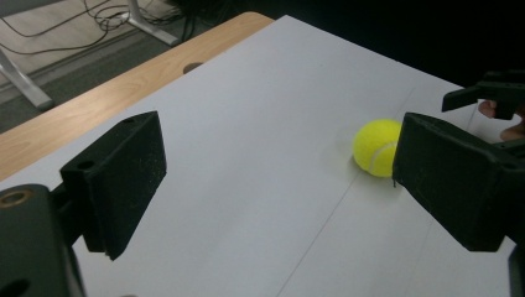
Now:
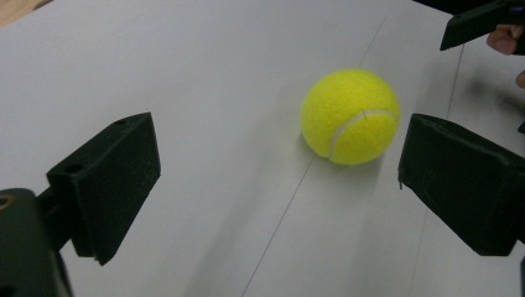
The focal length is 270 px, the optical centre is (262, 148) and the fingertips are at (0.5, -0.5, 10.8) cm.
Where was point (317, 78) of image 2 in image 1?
[363, 124]
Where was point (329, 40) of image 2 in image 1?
[372, 100]
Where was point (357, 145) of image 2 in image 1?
[387, 161]
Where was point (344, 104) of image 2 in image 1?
[381, 137]
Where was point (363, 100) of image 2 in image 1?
[392, 135]
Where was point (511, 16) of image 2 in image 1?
[488, 95]
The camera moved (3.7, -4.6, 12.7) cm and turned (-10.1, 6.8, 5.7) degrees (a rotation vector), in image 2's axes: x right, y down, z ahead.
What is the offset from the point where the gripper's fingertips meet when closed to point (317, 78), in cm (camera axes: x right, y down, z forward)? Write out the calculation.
In image 1: (363, 124)
Lens distortion: small, but the shift is too small to rely on once the turn is undone
Estimated depth ≈ 25.6 cm
Right of the camera = (x - centre x) · depth / focal length = (317 - 262) · 25.6 / 270 = 5.2 cm
Down from the camera = (y - centre y) · depth / focal length = (78 - 148) · 25.6 / 270 = -6.6 cm
Offset = (right, down, depth) - fingertips = (5.2, -6.6, 25.6) - (0.5, -0.5, 10.8) = (4.7, -6.1, 14.8) cm
Would closing now pinch that exact spot? no
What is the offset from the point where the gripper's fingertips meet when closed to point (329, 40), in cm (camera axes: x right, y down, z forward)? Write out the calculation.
In image 1: (372, 100)
Lens distortion: small
With the camera's turn undone = (372, 100) rotated by (10.1, -6.8, -5.7) degrees = (333, 42)
Shift in x = 333 - 329 = 4 px, too small to triangulate
Estimated depth ≈ 28.8 cm
Right of the camera ≈ 7.3 cm
Down from the camera ≈ -11.7 cm
Offset = (right, down, depth) - fingertips = (7.3, -11.7, 28.8) - (0.5, -0.5, 10.8) = (6.8, -11.2, 18.0) cm
Would closing now pinch that exact spot? no
